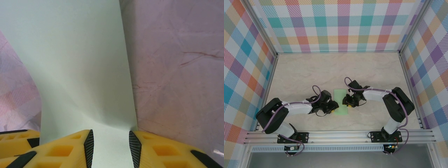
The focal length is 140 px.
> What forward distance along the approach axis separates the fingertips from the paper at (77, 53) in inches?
0.5 in.
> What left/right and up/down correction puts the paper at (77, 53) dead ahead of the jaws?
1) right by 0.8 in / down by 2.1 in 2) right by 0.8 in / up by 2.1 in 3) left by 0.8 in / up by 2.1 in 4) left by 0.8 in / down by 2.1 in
3
